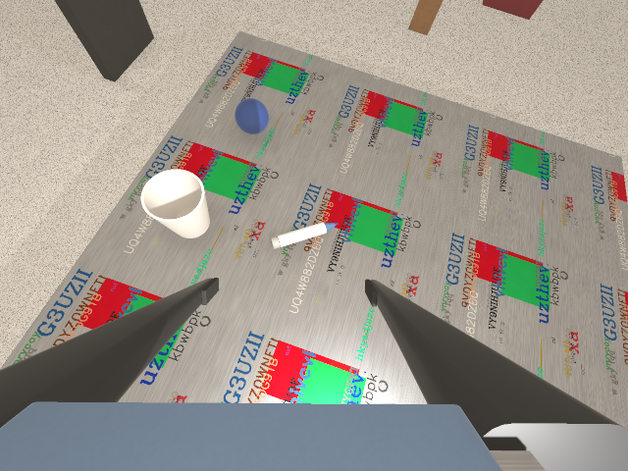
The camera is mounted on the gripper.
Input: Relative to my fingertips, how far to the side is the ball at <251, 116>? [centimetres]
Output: left 8.4 centimetres
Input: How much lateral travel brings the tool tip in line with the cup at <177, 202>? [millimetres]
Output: left 184 millimetres
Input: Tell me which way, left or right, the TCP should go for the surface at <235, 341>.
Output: left
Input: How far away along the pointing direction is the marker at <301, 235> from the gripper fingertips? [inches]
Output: 10.7 inches
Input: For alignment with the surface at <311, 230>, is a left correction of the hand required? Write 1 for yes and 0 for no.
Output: 0
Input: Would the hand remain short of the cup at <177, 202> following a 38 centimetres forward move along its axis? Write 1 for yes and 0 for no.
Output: 0
